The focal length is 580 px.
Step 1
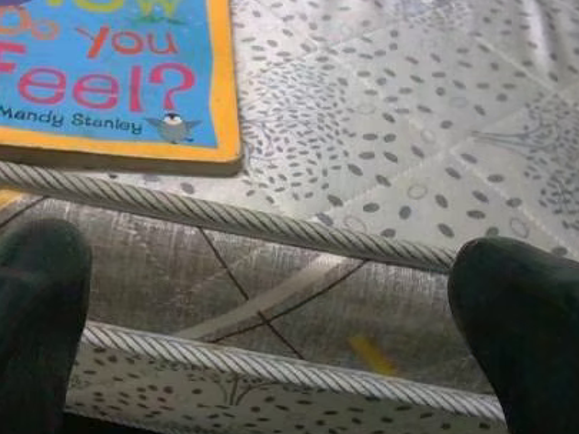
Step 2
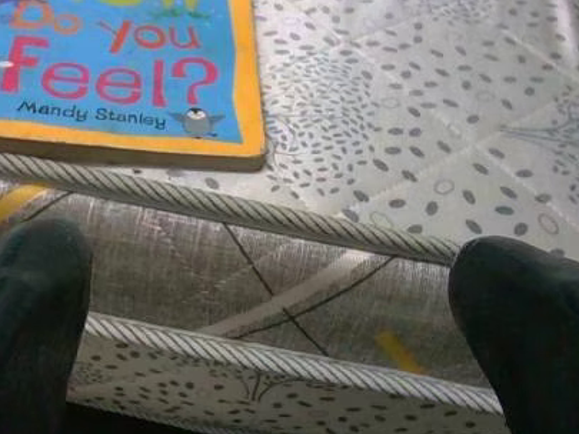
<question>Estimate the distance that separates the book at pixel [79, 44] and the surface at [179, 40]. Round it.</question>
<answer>6 cm</answer>
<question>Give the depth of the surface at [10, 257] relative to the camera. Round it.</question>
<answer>8 cm</answer>
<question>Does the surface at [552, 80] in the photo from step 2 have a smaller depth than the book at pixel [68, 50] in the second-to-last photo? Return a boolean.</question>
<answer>False</answer>
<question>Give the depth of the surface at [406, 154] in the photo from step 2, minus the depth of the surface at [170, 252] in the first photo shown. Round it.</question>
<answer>4 cm</answer>
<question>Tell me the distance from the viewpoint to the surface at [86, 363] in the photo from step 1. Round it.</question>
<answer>32 cm</answer>
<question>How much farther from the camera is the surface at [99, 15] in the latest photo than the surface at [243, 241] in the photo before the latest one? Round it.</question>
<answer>6 cm</answer>
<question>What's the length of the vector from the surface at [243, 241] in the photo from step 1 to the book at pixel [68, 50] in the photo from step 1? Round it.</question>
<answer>15 cm</answer>
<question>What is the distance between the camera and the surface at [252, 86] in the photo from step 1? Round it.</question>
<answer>33 cm</answer>
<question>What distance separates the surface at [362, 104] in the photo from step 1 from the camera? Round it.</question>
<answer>33 cm</answer>
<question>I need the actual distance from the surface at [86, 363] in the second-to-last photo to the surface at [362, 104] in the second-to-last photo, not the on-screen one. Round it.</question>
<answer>21 cm</answer>
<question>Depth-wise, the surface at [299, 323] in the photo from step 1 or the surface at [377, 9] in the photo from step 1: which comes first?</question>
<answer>The surface at [299, 323] in the photo from step 1</answer>
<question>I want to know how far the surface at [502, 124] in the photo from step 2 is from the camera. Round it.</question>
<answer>33 cm</answer>
